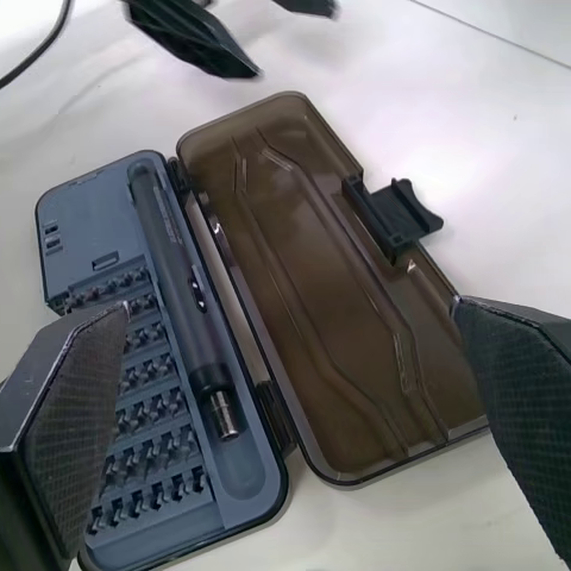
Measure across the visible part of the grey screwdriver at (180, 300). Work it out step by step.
Actual size: about 1.7 cm
Edge pixels: (166, 305), (202, 293)
Size in the image = sqrt((202 - 166)^2 + (305 - 293)^2) = 38 px
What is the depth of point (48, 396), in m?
0.062
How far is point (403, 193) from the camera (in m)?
0.213
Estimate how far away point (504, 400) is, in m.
0.081
